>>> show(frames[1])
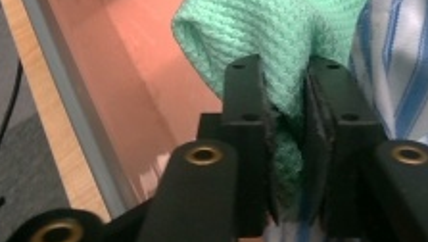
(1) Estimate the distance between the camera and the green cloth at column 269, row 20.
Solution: About 101 millimetres.
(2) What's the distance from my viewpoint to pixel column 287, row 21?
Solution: About 99 millimetres.
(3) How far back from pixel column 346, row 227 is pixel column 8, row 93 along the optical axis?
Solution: About 1043 millimetres.
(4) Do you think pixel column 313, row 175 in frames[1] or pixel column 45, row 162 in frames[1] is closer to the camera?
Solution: Pixel column 313, row 175 in frames[1].
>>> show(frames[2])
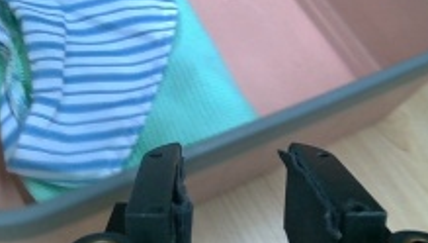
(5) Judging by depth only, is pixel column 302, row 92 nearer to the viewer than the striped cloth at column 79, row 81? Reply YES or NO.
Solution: NO.
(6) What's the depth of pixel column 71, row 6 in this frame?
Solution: About 237 millimetres.
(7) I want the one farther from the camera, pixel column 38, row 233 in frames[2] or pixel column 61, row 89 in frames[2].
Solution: Pixel column 61, row 89 in frames[2].
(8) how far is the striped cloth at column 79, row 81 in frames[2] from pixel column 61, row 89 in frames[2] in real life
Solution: About 14 millimetres.
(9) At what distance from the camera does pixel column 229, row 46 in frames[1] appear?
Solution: About 110 millimetres.
